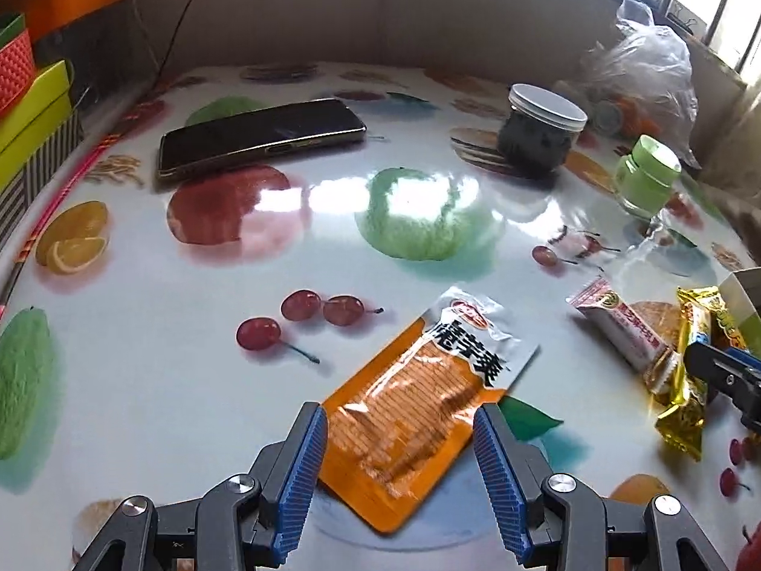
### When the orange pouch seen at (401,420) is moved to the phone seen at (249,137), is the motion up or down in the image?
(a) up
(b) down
a

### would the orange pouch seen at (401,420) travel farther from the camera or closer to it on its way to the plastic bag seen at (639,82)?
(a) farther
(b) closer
a

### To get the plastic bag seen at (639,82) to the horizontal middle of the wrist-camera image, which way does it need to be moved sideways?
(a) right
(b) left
b

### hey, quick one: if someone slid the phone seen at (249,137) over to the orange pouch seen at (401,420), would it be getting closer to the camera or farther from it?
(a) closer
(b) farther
a

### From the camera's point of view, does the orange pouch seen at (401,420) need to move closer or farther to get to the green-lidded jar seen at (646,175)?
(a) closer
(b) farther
b

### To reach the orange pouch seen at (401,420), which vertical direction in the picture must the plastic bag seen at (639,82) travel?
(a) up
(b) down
b

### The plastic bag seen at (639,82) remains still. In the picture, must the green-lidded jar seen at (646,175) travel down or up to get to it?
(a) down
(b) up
b

